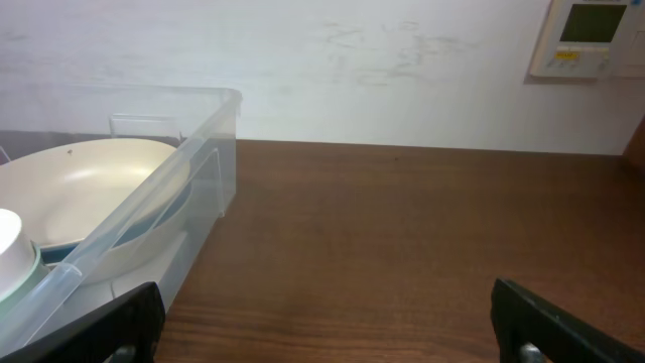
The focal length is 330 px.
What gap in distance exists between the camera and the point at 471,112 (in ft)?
1.912

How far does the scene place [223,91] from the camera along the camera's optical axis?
41.2 centimetres

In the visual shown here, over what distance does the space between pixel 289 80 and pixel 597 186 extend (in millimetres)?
524

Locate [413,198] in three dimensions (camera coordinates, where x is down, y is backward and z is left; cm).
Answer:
(2.5, -45.9, -13.2)

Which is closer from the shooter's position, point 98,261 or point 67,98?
point 98,261

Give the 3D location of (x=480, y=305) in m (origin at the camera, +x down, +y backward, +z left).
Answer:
(0.116, -0.302, -0.149)

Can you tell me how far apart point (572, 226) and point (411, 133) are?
28.7 centimetres

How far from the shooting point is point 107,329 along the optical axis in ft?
0.235

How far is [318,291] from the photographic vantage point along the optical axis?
0.310 meters

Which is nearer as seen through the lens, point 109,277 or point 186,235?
point 109,277

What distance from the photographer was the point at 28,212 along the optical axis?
341 millimetres

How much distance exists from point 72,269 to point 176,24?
1.610 ft

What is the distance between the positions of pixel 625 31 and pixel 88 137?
2.660ft

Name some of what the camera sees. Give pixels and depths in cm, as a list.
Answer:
- wall-mounted control panel (588, 38): 50.6 cm

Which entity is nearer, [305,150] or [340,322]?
[340,322]

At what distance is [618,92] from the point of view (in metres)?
0.554

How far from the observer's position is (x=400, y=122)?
59.8cm

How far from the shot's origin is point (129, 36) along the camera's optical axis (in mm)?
544
